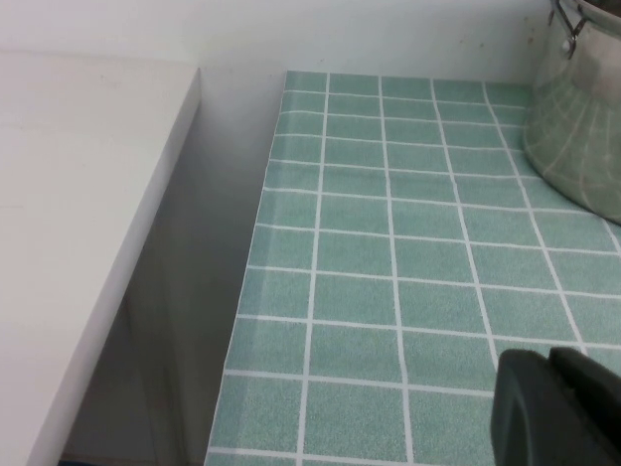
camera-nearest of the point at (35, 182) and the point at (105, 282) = The point at (105, 282).
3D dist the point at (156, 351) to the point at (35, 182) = 34 centimeters.
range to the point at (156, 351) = 69 centimeters.
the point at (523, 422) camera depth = 9 centimeters.
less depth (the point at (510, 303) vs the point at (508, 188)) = The point at (510, 303).
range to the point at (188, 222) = 64 centimeters.
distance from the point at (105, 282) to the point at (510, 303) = 22 centimeters.
